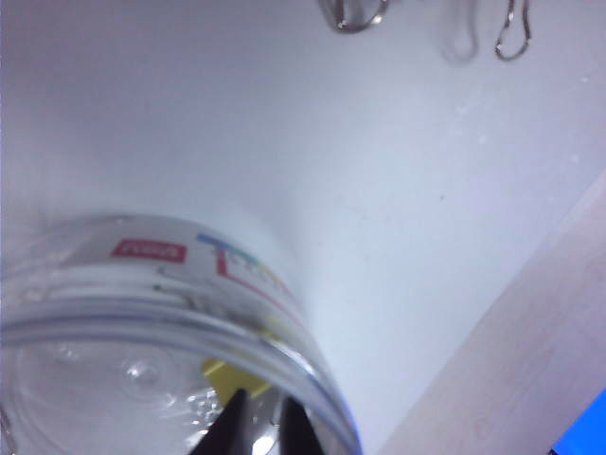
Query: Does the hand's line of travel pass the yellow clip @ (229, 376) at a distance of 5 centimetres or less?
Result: yes
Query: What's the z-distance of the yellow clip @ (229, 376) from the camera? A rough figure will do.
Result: Somewhere near 13 centimetres.
